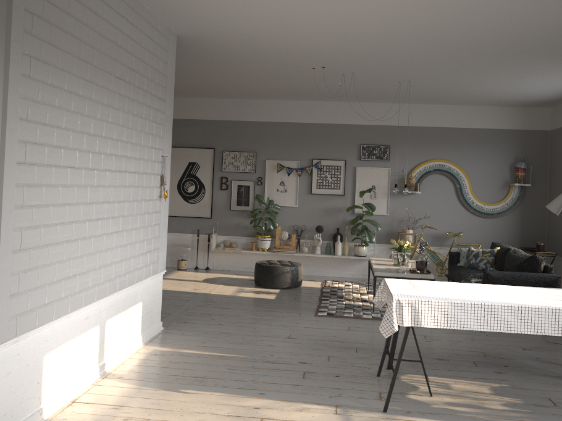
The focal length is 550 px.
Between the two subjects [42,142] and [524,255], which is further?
[524,255]

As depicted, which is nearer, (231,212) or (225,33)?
(225,33)

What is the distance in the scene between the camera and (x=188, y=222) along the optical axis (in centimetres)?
970

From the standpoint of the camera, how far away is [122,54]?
4.22 meters

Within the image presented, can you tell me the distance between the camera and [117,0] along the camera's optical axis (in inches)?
159

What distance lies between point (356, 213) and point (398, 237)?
2.71 feet

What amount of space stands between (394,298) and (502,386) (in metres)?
1.43

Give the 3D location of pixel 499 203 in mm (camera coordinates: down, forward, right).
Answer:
(-119, 9039, 3631)

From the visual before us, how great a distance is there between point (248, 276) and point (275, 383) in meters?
4.83

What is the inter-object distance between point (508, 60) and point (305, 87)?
310 centimetres

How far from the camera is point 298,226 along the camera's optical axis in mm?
9475

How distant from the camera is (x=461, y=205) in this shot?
914cm

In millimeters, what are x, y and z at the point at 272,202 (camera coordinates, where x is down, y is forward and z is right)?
(-144, 9264, -151)

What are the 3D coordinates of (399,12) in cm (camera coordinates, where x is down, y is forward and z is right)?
(-166, 449, 99)

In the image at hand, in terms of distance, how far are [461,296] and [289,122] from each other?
6.10 metres

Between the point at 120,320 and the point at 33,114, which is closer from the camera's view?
the point at 33,114

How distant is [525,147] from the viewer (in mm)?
8988

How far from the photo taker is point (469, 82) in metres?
7.18

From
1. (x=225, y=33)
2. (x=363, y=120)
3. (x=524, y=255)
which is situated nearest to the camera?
(x=225, y=33)

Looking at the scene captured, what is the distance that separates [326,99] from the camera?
357 inches

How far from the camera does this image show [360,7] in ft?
14.5

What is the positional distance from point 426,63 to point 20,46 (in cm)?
462

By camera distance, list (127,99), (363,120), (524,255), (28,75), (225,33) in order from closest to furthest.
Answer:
1. (28,75)
2. (127,99)
3. (225,33)
4. (524,255)
5. (363,120)
